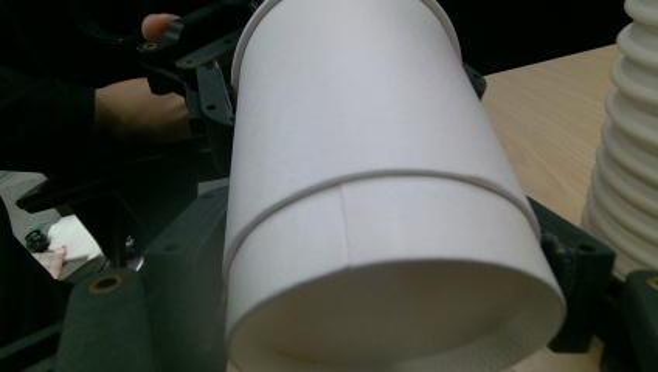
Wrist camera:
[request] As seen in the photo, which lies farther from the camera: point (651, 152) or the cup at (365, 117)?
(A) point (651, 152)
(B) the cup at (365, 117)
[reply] A
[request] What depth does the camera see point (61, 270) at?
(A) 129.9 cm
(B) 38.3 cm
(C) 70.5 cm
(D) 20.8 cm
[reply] A
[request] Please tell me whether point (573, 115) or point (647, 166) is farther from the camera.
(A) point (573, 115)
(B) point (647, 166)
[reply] A
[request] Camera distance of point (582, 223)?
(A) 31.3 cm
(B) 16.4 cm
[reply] B
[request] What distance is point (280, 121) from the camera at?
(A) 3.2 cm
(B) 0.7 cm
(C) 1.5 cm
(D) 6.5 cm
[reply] D
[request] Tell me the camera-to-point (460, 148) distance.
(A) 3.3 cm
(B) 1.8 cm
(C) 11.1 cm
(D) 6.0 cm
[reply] D
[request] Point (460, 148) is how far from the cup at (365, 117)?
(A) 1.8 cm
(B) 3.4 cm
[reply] A
